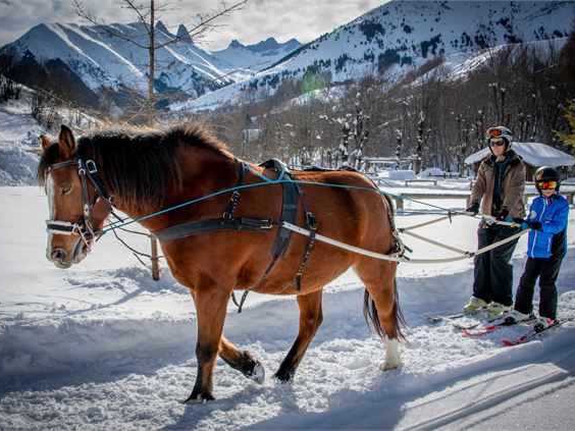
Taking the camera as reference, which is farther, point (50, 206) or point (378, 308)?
point (378, 308)

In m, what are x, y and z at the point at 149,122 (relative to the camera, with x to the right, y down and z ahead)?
(-2.08, -1.40, 5.88)

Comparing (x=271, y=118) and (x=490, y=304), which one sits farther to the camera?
(x=271, y=118)

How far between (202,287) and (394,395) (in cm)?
168

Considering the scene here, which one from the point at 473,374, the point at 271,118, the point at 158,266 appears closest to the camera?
the point at 473,374

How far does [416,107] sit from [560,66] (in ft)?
48.8

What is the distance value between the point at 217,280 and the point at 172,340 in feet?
5.54

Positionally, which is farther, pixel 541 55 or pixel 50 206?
pixel 541 55

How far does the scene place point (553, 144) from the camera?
3757 centimetres

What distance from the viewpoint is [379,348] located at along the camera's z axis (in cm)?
403

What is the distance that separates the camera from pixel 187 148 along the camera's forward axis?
287cm

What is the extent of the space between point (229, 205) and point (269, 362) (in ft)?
5.99

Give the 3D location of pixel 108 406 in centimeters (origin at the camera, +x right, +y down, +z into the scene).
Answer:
(-132, 141, 289)

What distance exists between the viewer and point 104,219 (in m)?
2.71

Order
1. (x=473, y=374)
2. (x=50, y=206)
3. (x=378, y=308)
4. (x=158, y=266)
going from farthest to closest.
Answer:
(x=158, y=266) > (x=378, y=308) > (x=473, y=374) > (x=50, y=206)

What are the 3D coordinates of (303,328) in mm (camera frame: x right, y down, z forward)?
(147, 1042, 3560)

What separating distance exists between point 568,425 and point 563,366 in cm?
88

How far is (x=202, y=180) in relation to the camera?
2.84 meters

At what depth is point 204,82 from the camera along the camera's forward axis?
661 centimetres

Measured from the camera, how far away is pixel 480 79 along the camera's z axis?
44.7m

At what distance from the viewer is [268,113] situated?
51600mm

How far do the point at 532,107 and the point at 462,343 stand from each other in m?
42.5

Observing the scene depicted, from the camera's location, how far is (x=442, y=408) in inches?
105
